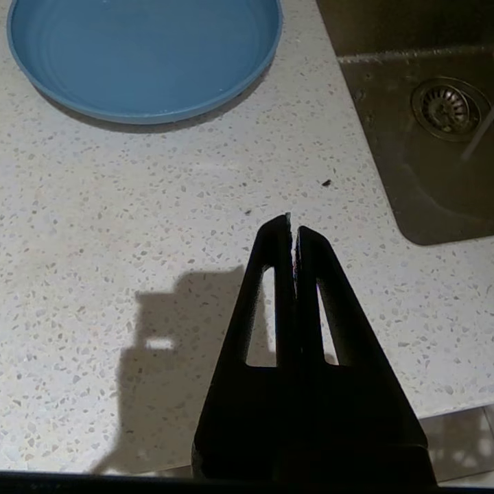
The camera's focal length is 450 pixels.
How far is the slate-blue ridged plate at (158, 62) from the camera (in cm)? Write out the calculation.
True size ≈ 17.4 cm
Opposite edges: (17, 62), (269, 62)
Size in the image = 269 − 17 = 252 px
Depth = focal length × true size ÷ size in the image = 450 × 17.4 ÷ 252 = 31.1 cm
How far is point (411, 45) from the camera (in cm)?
63.7
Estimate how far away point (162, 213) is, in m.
0.291
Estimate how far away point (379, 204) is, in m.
0.304
